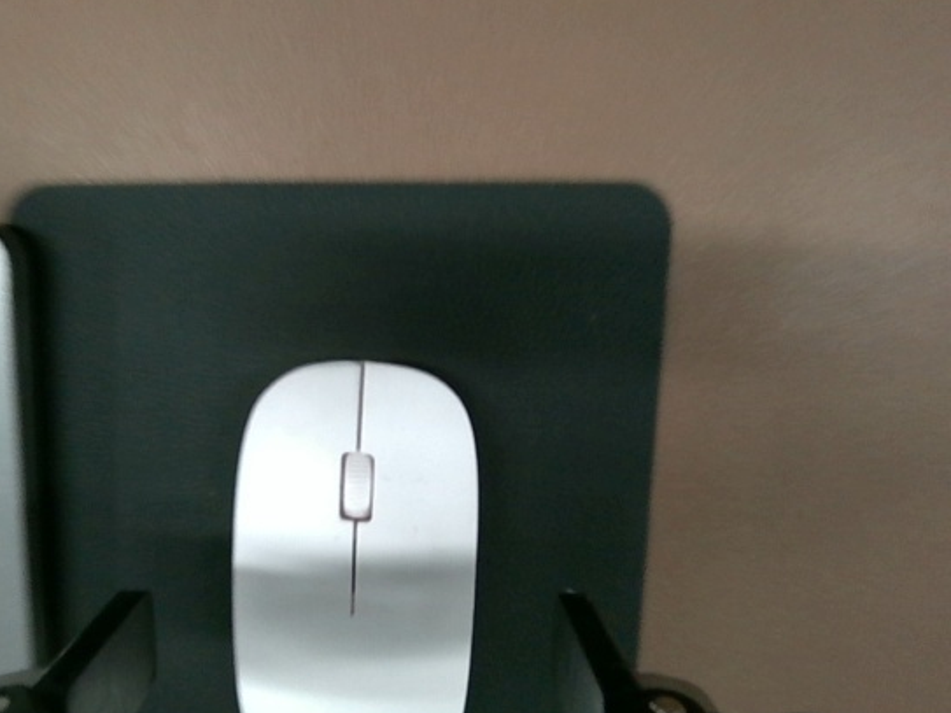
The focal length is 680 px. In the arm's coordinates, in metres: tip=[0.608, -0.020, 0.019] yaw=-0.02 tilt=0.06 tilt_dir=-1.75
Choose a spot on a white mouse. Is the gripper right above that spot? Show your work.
White mouse: at (356, 543)
Spot straight below the gripper: (354, 622)
Error right in the picture ≈ 0.002 m
Error up in the picture ≈ 0.020 m
Picture right, in the arm's axes = (cos(yaw), sin(yaw)) = (cos(-0.02), sin(-0.02)) = (1.000, -0.020)
Picture up, in the arm's axes = (-sin(yaw), cos(yaw)) = (0.020, 1.000)
Move = error right * picture right + error up * picture up = 0.002 * (1.000, -0.020) + 0.020 * (0.020, 1.000) = (0.002, 0.020) m
Goal = tip + move = (0.608, -0.020) + (0.002, 0.020) = (0.610, 0.000) m
Length of the move = sqrt(0.002^2 + 0.020^2) = 0.02010 m
Lined up (within 0.02 m)? 0.02010 >= 0.02, so no
